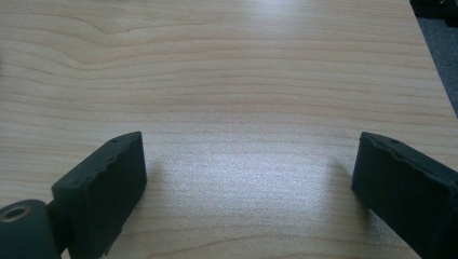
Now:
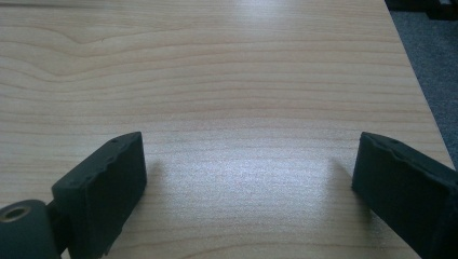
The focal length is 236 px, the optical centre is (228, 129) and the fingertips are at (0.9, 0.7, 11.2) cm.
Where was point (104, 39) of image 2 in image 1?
[130, 30]
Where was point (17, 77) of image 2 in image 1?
[47, 63]
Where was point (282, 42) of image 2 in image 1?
[305, 41]
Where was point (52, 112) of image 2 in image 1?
[79, 99]
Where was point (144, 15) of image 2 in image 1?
[169, 9]
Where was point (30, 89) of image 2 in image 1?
[59, 75]
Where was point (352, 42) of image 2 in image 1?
[376, 43]
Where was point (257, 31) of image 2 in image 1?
[281, 29]
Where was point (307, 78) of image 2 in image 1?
[329, 77]
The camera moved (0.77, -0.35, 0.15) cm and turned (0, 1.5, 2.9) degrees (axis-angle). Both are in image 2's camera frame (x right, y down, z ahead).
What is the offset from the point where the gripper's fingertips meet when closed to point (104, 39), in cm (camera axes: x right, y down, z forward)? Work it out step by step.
Same point in image 1: (130, 30)
Lens distortion: small
Corrected for the turn = (130, 30) rotated by (0, -1.5, -2.9) degrees = (118, 34)
Shift in x = 118 − 104 = 14 px
Pixels from centre = 118 − 228 = -110 px
Depth = (focal length × move right − pixels from centre × move ahead) / shift = (236 × 0.77 − (-110) × 0.15) / 14 = (181.72 − (-16.5)) / 14 = 198.22 / 14 = 14.2 cm
Right of the camera = (x − centre x) × depth / focal length = (104 − 228) × 14.2 / 236 = -7.5 cm
Down from the camera = (y − centre y) × depth / focal length = (39 − 129) × 14.2 / 236 = -5.4 cm
From the fingertips = (right, down, depth) − fingertips = (-7.5, -5.4, 14.2) − (0.9, 0.7, 11.2) = (-8.4, -6.1, 3.0) cm
Is that point where the fingertips would close? no
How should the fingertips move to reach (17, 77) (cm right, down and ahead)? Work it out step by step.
Same point in image 1: (47, 63)
Lens distortion: small
Corrected for the turn = (47, 63) rotated by (0, -1.5, -2.9) degrees = (34, 71)
Shift in x = 34 − 17 = 17 px
Pixels from centre = 34 − 228 = -194 px
Depth = (focal length × move right − pixels from centre × move ahead) / shift = (236 × 0.77 − (-194) × 0.15) / 17 = (181.72 − (-29.1)) / 17 = 210.82 / 17 = 12.4 cm
Right of the camera = (x − centre x) × depth / focal length = (17 − 228) × 12.4 / 236 = -11.1 cm
Down from the camera = (y − centre y) × depth / focal length = (77 − 129) × 12.4 / 236 = -2.7 cm
From the fingertips = (right, down, depth) − fingertips = (-11.1, -2.7, 12.4) − (0.9, 0.7, 11.2) = (-12.0, -3.4, 1.2) cm
Is that point where the fingertips would close? no
